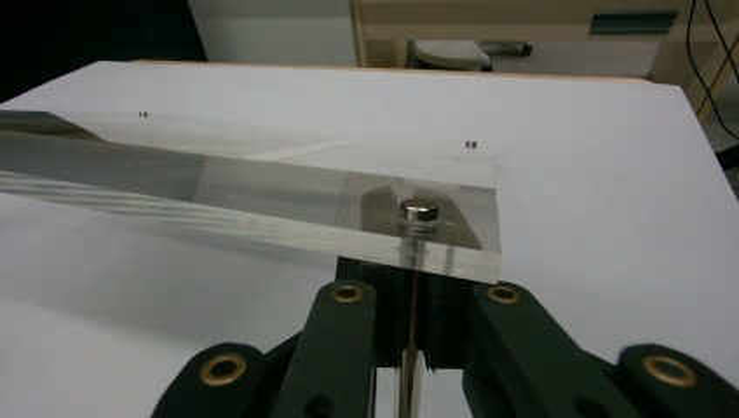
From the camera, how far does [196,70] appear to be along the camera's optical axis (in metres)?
0.534

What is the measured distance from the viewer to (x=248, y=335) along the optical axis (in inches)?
7.92

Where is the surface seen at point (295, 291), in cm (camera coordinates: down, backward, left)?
(4.8, -22.0, 4.3)

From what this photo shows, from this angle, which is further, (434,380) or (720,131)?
(720,131)

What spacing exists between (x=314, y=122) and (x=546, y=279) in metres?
0.255

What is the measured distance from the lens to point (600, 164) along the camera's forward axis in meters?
0.279

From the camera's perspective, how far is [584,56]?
1.777 metres

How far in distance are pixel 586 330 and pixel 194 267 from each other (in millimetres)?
227

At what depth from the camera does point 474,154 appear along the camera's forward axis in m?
0.305

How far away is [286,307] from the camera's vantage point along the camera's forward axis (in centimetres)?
21.2

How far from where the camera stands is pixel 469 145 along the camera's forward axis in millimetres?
315

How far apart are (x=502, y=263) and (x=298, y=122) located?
0.245 meters

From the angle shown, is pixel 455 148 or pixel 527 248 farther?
pixel 455 148

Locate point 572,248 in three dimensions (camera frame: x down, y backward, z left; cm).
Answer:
(2.3, -22.3, -12.0)

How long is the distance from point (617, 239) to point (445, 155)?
0.134 meters

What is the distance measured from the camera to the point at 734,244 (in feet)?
0.702

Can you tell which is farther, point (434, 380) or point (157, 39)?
point (157, 39)

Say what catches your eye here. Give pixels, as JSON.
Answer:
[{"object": "matching stud", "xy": [419, 213]}]
